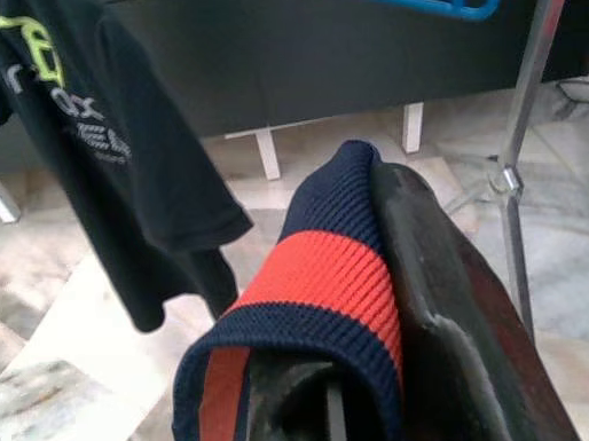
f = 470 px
<question>Estimate the distance between the camera and point 409,229. Answer in m. Leave out the unit.</question>
<answer>0.067</answer>
<question>point 262,92 further from lens than point 12,24
True or false?</question>
<answer>true</answer>
<question>i need the depth for point 32,76
Answer in m. Leave out the unit.</question>
<answer>0.472</answer>
<question>Give me the difference in range between point 70,191 and point 141,212, the first being farther. Answer in m. Leave out the unit.</question>
<answer>0.141</answer>
<question>What is the distance between the camera and point 152,385? Answer in m. Leave out the unit.</question>
<answer>0.903</answer>
<question>In three-dimensional space, how far apart are point 262,92 and point 12,24? Answer in m. Leave out the unit.</question>
<answer>0.637</answer>
